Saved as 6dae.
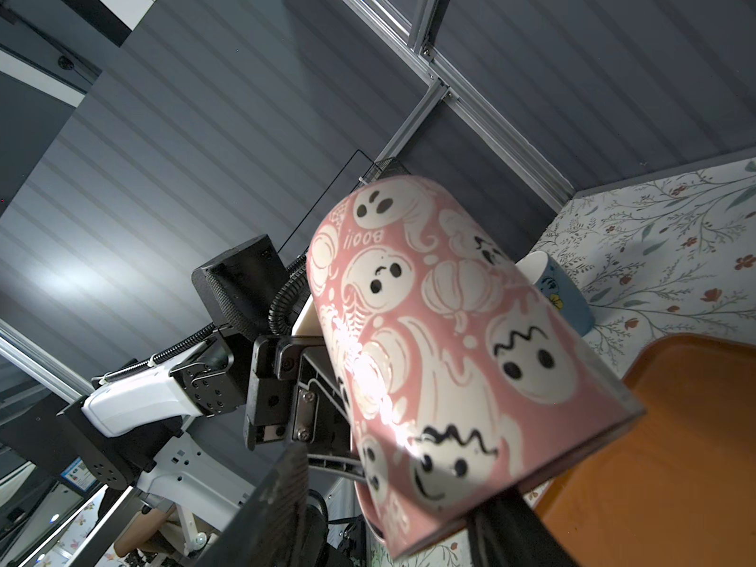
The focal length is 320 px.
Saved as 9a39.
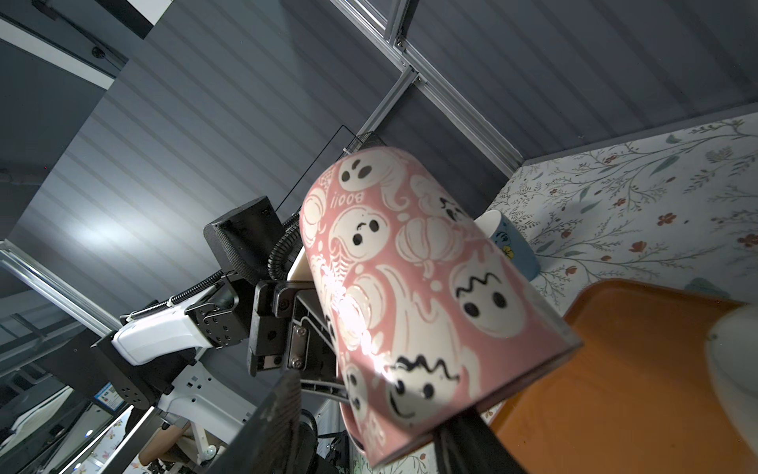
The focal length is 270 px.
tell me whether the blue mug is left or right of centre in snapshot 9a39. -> right
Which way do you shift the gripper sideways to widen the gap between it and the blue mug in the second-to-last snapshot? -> left
